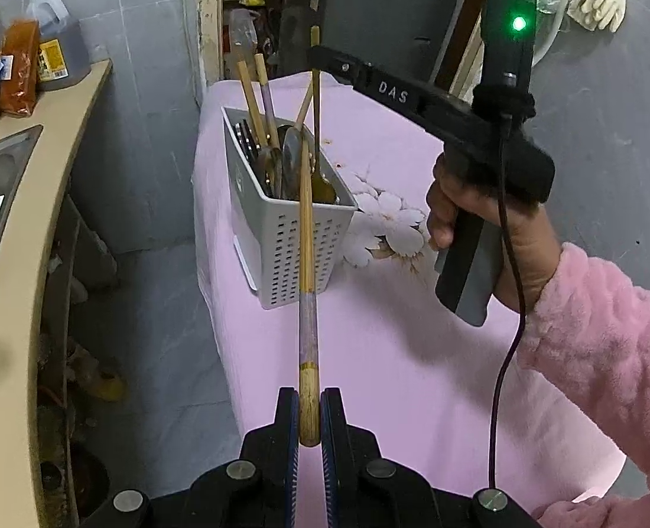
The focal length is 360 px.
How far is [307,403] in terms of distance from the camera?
0.381ft

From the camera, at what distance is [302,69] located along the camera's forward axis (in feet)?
4.283

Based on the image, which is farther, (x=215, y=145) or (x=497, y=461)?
(x=215, y=145)

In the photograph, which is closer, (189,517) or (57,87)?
(189,517)

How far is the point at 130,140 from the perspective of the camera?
813mm

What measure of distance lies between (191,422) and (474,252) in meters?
0.992

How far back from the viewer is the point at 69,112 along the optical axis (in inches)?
19.47

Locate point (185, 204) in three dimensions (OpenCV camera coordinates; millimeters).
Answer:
(-437, -197, 1081)

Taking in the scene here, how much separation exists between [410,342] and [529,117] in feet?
0.862

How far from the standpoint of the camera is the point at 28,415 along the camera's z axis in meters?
0.248

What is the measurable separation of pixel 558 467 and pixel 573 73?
2.875ft

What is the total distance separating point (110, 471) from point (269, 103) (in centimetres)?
108.1

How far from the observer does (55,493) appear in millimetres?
414

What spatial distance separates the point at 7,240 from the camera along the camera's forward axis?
345 millimetres

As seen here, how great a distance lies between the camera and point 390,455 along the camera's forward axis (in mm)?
298

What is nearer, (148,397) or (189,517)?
(189,517)

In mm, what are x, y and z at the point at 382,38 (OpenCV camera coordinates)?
(210, -806, 1102)

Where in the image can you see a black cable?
(499, 384)
